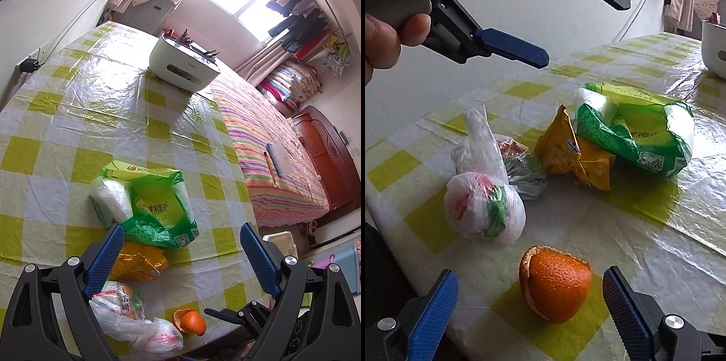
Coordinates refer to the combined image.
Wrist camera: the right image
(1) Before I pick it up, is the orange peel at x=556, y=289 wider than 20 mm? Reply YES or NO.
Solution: YES
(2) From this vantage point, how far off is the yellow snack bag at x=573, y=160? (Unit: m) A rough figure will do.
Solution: 0.18 m
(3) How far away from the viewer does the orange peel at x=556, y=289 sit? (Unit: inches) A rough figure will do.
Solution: 4 in
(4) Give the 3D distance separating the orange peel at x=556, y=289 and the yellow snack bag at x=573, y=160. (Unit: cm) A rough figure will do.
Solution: 10 cm
